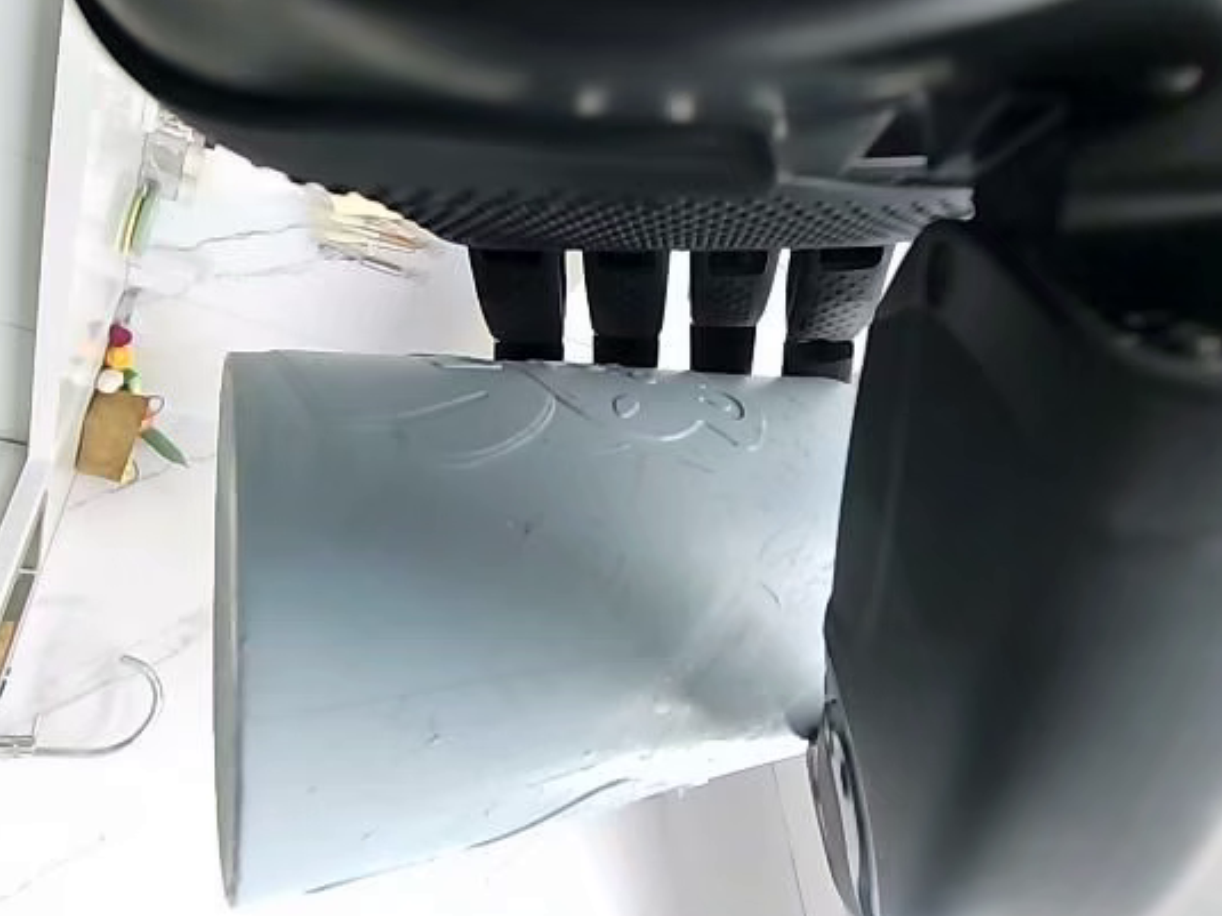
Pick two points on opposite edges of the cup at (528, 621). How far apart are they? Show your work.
Real span ~ 6.1 cm
Endpoints: (521, 829), (537, 363)
Span in the image = sqrt((537 - 521)**2 + (829 - 363)**2) = 466 px
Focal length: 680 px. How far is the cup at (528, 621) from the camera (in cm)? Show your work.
Distance from the camera = focal length * real span / span in the image = 680 * 6.1 / 466 = 8.9 cm
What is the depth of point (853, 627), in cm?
7.2
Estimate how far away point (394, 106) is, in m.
0.05
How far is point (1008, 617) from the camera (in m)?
0.05
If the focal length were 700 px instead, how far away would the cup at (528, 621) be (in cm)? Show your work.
Distance from the camera = focal length * real span / span in the image = 700 * 6.1 / 466 = 9.2 cm
